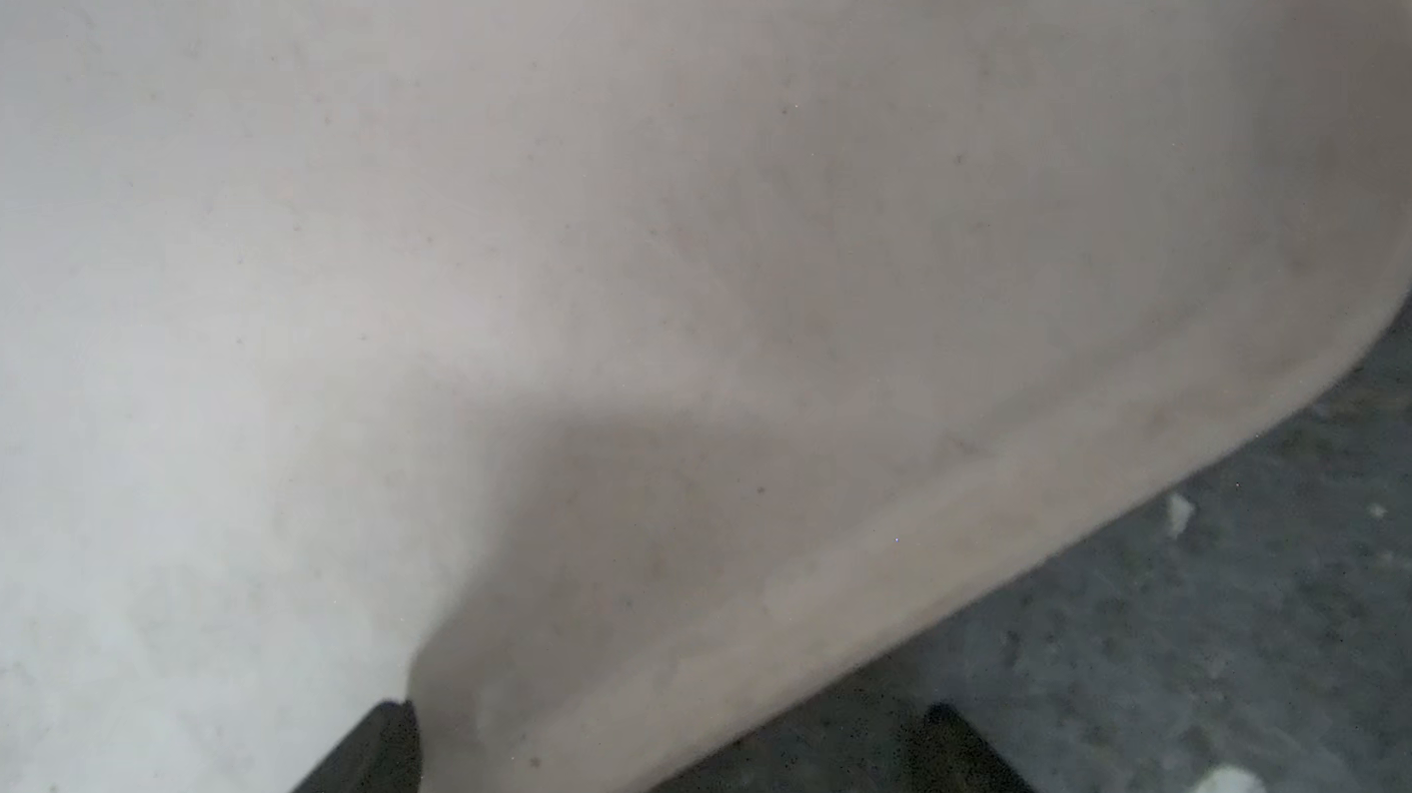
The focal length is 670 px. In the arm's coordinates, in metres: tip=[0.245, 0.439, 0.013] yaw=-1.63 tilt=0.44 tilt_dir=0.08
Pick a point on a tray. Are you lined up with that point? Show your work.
Tray: at (686, 168)
Going straight down, the gripper lands at: (677, 736)
Offset right in the image ~ 0.001 m
Offset up in the image ~ 0.074 m
Image right, in the arm's axes = (cos(yaw), sin(yaw)) = (cos(-1.63), sin(-1.63)) = (-0.059, -0.998)
Image up, in the arm's axes = (-sin(yaw), cos(yaw)) = (0.998, -0.059)
Move = offset right * image right + offset up * image up = 0.001 * (-0.059, -0.998) + 0.074 * (0.998, -0.059) = (0.074, -0.005) m
Target = tip + move = (0.245, 0.439) + (0.074, -0.005) = (0.319, 0.434) m
Length of the move = sqrt(0.074**2 + (-0.005)**2) = 0.074 m
Lined up (within 0.02 m)? 0.074 >= 0.02, so no
